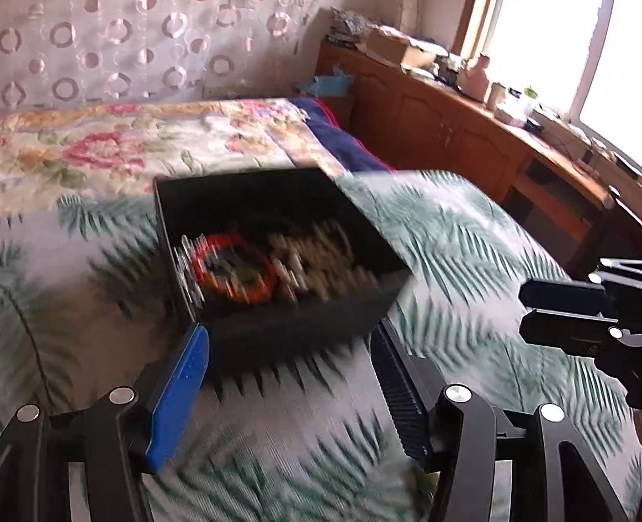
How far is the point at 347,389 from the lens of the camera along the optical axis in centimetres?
19.2

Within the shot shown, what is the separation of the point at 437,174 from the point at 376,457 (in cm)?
39.3

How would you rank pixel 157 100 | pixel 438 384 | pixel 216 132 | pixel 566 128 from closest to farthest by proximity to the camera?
pixel 438 384
pixel 216 132
pixel 566 128
pixel 157 100

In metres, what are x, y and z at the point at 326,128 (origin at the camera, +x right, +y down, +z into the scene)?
(0.027, -0.502, 1.224)

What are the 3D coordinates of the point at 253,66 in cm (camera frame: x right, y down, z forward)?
(-39.1, -117.7, 178.9)

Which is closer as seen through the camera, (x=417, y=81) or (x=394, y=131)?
(x=417, y=81)

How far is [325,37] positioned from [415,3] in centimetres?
65.1

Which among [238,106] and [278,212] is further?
[238,106]

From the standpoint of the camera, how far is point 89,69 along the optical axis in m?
1.297

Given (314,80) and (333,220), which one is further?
(314,80)

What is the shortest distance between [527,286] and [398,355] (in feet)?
0.365

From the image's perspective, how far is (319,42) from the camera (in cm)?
189.4

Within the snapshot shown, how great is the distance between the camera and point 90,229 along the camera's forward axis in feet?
0.747

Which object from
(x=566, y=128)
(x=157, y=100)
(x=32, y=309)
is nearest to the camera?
(x=32, y=309)

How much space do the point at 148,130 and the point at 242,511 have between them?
1.135 metres

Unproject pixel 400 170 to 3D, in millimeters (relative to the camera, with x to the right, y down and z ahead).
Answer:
(411, -456, 1660)

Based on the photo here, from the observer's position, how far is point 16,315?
155 millimetres

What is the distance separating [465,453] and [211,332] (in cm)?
10.9

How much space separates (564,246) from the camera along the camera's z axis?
3.910 ft

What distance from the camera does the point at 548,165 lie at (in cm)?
102.3

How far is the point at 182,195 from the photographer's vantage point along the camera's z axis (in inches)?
8.57

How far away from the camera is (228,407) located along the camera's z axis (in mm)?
166

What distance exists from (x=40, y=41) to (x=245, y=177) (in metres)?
1.905
